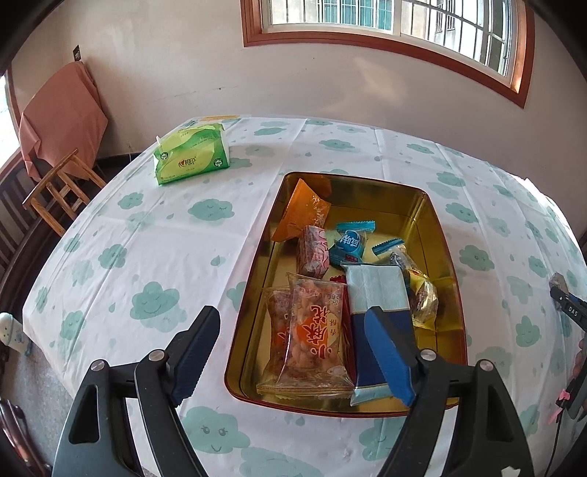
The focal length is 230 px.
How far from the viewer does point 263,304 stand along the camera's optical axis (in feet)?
0.67

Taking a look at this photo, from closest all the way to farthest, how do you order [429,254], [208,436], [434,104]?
[208,436] → [429,254] → [434,104]

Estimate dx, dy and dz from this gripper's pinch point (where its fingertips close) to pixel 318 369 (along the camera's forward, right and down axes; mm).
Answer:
(6, 18, 46)

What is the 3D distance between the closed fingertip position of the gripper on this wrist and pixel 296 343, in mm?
34

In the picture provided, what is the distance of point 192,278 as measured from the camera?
0.744 ft

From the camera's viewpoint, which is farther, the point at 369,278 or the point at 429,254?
the point at 429,254

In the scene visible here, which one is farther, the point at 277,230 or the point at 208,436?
the point at 277,230

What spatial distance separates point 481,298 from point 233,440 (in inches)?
11.72

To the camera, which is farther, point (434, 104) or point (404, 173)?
point (434, 104)

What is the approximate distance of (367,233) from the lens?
0.23m

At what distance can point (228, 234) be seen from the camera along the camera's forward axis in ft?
0.86

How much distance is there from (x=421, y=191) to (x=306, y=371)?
231 millimetres

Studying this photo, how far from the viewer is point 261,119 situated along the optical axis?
1.670 feet

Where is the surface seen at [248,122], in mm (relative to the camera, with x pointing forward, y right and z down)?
(501, -109, -323)

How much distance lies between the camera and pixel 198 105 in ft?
3.72

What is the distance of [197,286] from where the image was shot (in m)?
0.22

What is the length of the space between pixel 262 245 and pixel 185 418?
17.3 cm

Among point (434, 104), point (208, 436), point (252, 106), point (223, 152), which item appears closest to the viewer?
point (208, 436)

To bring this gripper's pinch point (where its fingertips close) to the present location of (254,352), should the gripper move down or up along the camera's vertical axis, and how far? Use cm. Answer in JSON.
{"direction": "down", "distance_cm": 5.3}

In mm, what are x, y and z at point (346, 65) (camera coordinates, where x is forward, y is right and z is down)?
(796, 263, -883)

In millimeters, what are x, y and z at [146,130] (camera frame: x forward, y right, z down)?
(1337, -1159, -946)

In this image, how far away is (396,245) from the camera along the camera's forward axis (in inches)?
8.65

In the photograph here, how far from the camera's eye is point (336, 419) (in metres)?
0.14

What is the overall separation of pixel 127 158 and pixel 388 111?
2161 millimetres

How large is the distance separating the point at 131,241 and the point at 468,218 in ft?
1.66

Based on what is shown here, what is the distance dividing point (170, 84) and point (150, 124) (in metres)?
0.41

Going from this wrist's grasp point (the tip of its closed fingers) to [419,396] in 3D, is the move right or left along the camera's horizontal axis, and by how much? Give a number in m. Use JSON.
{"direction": "right", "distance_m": 0.040}
